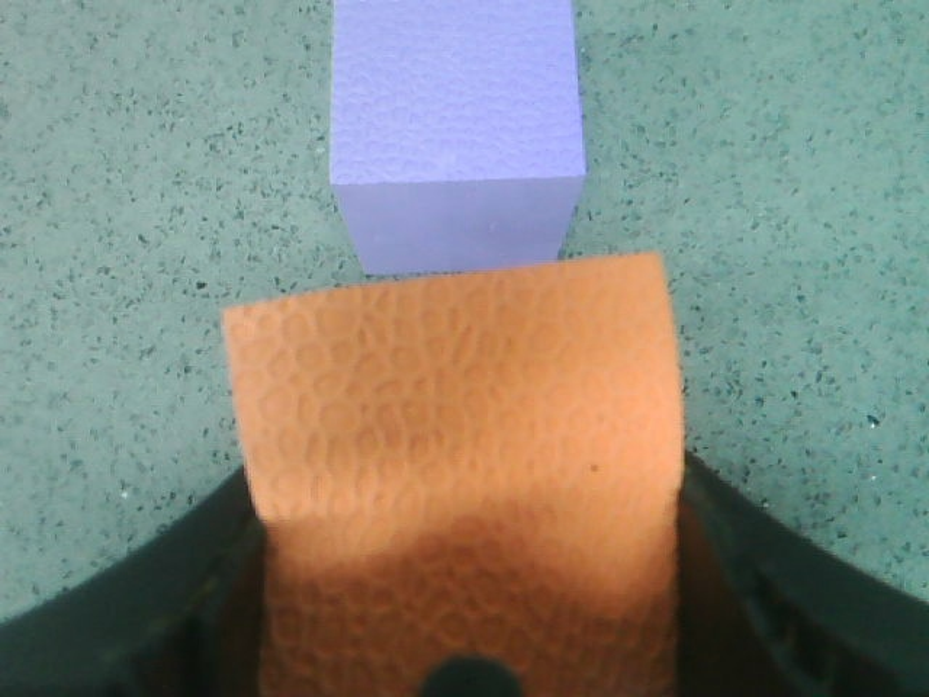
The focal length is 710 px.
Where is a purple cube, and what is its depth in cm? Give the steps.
Position in the image: (456, 159)
Endpoints: (331, 137), (581, 137)
Size in pixels = 581 − 331 = 250 px
Physical size ≈ 5.9 cm
Distance from the camera = focal length × physical size / size in pixels = 710 × 5.9 / 250 = 16.8 cm
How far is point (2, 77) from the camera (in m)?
0.244
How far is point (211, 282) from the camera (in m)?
0.221
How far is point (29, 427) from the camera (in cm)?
20.8
